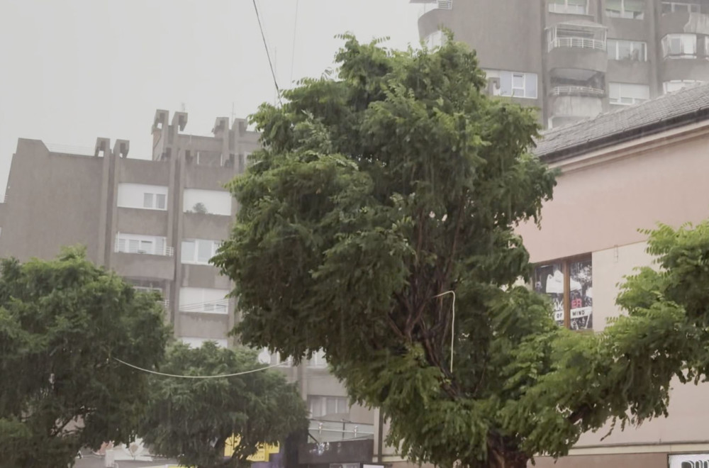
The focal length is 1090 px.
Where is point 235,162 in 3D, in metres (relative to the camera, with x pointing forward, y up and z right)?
(52.56, 3.49, -5.75)

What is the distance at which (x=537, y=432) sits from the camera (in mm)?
12562

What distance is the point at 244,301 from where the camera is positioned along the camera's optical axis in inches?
560

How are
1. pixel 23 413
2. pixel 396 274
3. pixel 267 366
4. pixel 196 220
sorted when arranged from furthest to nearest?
pixel 196 220 > pixel 267 366 > pixel 23 413 > pixel 396 274

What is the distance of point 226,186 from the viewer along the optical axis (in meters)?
14.6

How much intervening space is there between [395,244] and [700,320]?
346 cm

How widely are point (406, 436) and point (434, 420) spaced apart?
68 cm

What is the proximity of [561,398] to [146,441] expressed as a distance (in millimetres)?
23389

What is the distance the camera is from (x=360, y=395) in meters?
14.2

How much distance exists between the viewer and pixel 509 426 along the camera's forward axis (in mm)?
13062

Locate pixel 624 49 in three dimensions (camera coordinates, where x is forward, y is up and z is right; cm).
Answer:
(5619, 956, 1400)

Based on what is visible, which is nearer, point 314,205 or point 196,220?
point 314,205

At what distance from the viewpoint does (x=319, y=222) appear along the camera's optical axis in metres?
13.2

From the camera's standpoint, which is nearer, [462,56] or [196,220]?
[462,56]

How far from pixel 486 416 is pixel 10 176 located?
120 feet

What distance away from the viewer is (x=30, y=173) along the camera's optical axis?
45.5 m

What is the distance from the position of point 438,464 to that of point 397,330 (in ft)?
5.95

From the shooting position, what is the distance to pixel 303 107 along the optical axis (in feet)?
46.9

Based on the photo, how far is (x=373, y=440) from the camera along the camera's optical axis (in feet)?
99.0

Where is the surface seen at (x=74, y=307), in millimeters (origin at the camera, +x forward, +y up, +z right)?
(23359, -1580, -6036)

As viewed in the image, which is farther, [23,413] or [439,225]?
[23,413]

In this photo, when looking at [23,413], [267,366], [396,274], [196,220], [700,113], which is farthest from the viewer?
[196,220]

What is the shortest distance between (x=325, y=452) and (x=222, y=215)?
57.7ft
